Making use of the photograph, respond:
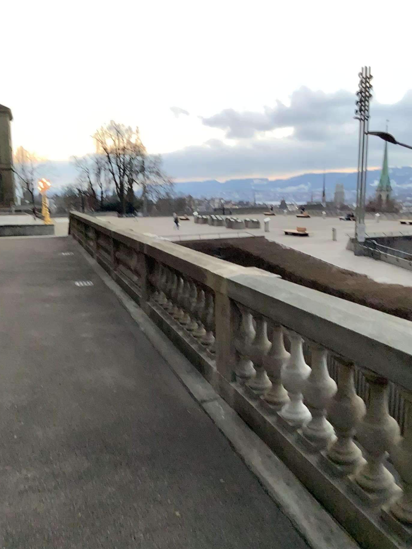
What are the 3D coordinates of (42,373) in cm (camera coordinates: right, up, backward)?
(-159, -96, -466)

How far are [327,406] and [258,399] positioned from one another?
0.87 metres

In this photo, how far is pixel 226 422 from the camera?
3.64 metres

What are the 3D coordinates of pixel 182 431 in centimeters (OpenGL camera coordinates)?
(-18, -115, -351)

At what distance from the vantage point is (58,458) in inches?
124

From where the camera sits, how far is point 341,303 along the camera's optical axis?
9.05ft

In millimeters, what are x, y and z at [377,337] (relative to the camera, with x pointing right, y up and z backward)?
(770, -282, -2150)

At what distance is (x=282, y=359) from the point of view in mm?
3208

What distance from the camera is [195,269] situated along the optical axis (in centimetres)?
451

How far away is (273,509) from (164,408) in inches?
57.2

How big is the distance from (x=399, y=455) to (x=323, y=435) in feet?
2.09

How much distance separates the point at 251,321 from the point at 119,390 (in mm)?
1416

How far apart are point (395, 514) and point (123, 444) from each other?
1842 millimetres

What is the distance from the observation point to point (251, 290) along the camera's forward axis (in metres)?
3.35

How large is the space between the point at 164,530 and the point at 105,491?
19.2 inches

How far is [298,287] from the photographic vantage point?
318 cm

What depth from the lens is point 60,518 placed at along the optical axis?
253cm

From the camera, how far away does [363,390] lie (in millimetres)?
2452
